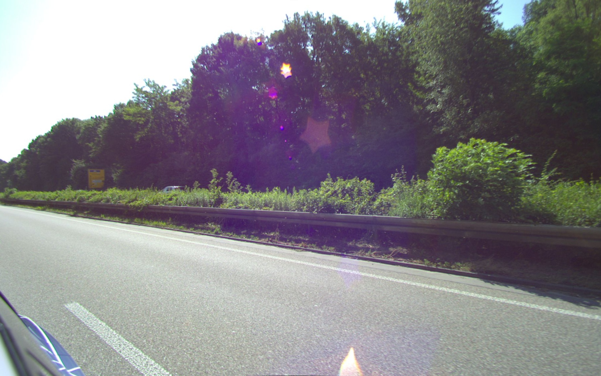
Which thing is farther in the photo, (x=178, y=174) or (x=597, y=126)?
(x=178, y=174)

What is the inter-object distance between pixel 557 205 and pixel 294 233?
5.95 metres

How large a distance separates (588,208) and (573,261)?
87 centimetres

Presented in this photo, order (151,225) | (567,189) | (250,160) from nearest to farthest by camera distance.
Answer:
1. (567,189)
2. (151,225)
3. (250,160)

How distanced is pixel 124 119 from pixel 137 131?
5.87 m

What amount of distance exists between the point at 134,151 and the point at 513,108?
189ft

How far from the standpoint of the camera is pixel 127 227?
45.4 feet

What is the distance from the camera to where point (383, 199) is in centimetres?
767

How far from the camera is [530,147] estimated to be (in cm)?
1846

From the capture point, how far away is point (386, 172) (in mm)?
25168

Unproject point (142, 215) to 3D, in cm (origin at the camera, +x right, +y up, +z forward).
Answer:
(-704, -128, 1439)

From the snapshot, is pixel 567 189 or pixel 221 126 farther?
pixel 221 126

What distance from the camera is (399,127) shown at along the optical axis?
24.2 m

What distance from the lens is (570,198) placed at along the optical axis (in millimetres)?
5447

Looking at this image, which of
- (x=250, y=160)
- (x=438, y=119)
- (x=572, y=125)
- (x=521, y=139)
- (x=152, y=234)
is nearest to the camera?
(x=152, y=234)

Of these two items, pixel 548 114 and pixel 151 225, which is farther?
pixel 548 114

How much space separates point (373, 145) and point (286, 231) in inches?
699

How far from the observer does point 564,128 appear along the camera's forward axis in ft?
58.8

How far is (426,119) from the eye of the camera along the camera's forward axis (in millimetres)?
23105

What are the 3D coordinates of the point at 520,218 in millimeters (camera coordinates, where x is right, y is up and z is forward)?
(3716, -507, 5169)

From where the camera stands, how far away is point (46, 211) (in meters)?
25.6

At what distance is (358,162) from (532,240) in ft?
71.7

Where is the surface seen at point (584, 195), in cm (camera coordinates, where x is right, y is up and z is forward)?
(525, -15, 567)
